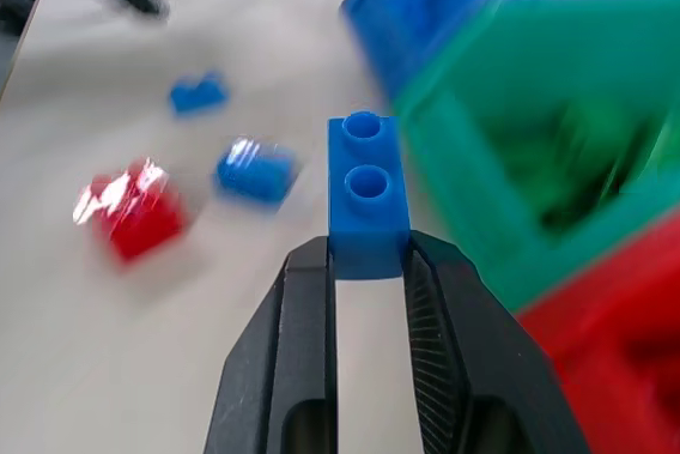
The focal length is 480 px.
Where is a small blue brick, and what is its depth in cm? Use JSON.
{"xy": [368, 193], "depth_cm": 10.0}
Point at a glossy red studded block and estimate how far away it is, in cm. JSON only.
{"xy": [133, 206], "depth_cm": 19.1}
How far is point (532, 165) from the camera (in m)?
0.213
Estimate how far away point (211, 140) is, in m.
0.255
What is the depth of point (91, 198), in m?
0.197
